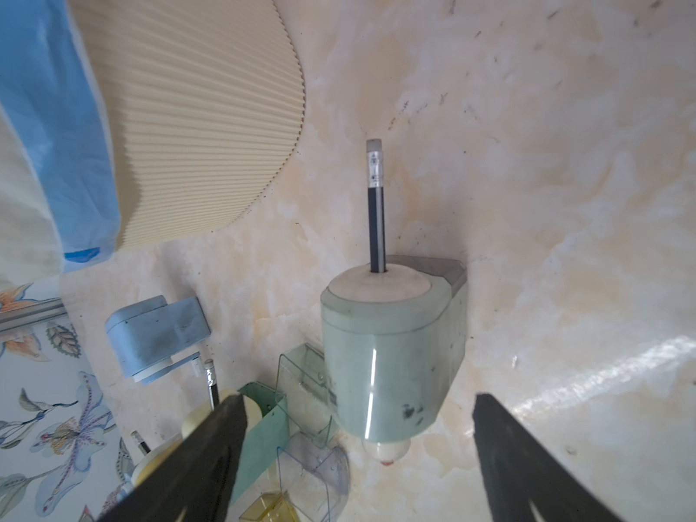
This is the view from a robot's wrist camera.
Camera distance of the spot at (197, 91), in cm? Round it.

15 cm.

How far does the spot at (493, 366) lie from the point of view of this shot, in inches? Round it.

7 in.

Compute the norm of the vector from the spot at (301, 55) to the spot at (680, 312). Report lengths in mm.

262 mm.

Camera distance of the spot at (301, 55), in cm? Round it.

21 cm.

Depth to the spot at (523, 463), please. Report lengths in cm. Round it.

7 cm.

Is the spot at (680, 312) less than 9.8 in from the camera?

Yes.

